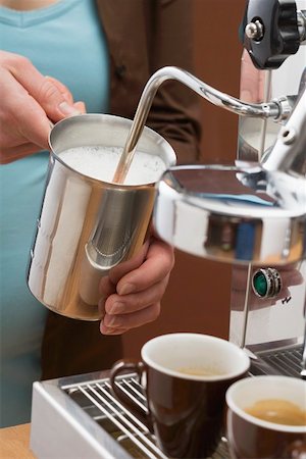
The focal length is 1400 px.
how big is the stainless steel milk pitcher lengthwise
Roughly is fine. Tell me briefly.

around 13 centimeters

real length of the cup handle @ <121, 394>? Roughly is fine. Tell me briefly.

My estimate is 5 centimeters.

